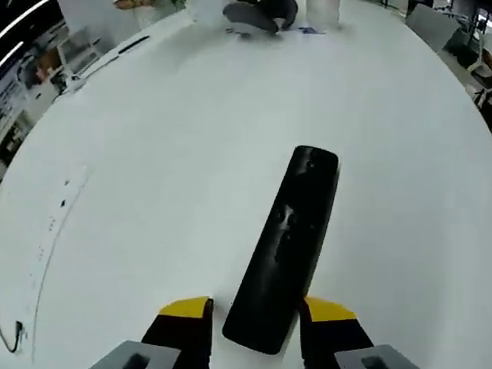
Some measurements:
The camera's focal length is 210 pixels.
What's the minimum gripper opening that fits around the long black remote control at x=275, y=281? Just about 3.9 centimetres.
